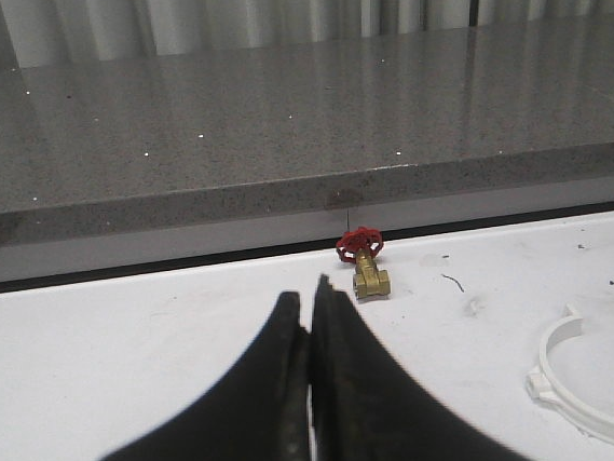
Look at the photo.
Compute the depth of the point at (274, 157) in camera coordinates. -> That's 614 mm.
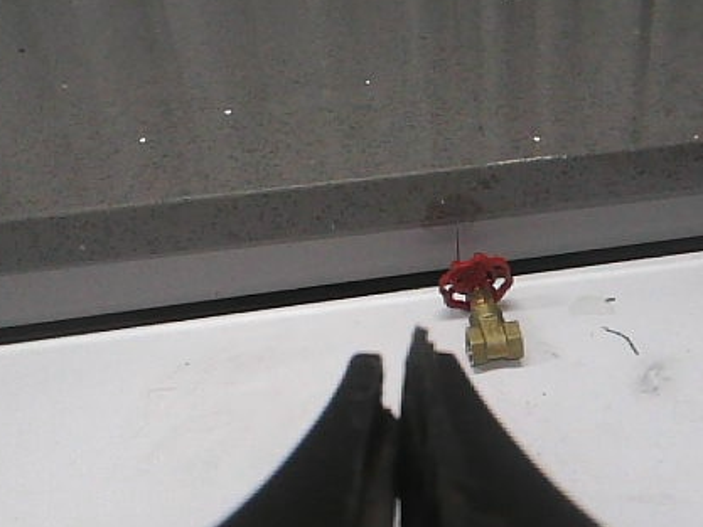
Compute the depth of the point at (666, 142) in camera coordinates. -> That's 565 mm.
